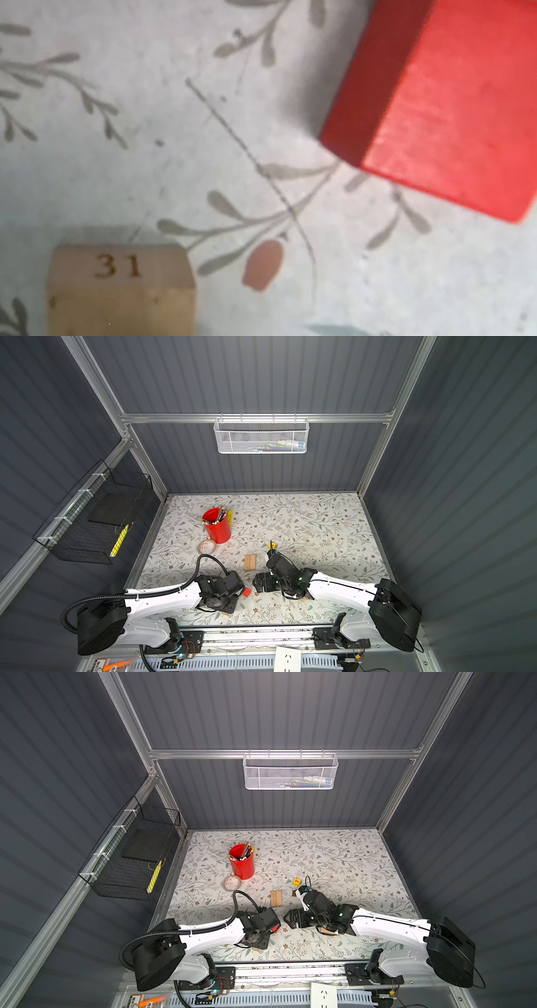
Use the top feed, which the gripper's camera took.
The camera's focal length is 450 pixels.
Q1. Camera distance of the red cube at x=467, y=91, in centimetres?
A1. 7.7 centimetres.

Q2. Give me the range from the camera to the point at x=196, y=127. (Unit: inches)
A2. 3.2 inches.

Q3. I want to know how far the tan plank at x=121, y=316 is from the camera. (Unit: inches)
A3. 2.8 inches.

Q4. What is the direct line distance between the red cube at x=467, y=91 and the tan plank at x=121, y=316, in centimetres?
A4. 6.2 centimetres.

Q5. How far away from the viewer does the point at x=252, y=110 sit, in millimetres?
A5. 83 millimetres.

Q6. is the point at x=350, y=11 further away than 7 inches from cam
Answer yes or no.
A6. No.

